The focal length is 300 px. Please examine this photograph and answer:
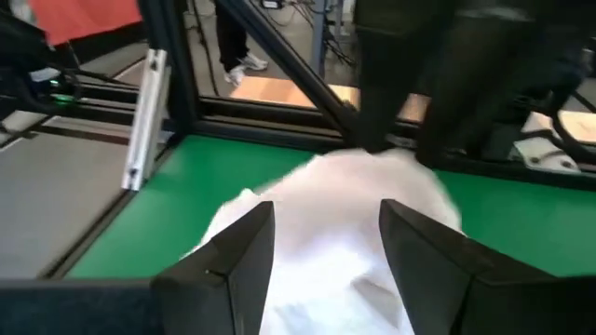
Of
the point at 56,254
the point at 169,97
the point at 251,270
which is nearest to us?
the point at 251,270

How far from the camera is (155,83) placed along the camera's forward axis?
0.314 m

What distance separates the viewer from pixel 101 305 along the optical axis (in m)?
0.035

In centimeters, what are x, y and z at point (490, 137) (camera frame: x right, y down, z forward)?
(20.2, -3.3, 31.4)

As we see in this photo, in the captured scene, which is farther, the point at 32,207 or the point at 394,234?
the point at 32,207

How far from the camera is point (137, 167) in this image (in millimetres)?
312

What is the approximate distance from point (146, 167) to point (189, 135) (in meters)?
0.087

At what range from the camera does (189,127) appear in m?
0.385

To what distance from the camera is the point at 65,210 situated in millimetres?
288

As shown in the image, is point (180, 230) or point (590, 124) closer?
point (180, 230)

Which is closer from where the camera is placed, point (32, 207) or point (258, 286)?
point (258, 286)

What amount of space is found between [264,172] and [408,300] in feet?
0.872

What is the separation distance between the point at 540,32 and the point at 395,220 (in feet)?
0.252

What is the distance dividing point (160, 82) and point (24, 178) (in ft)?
0.594

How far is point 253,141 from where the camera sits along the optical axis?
383 millimetres

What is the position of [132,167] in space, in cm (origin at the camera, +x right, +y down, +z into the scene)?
(-17.1, -0.1, 31.2)

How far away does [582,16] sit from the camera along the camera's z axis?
94 mm

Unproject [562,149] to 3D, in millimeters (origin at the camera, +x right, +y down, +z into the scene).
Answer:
(298, -22, 336)

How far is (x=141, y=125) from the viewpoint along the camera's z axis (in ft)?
1.027

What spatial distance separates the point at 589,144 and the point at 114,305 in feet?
1.624

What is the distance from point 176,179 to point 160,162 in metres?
0.037

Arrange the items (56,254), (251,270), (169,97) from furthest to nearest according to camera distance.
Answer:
(169,97) > (56,254) > (251,270)

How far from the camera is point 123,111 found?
0.400 metres
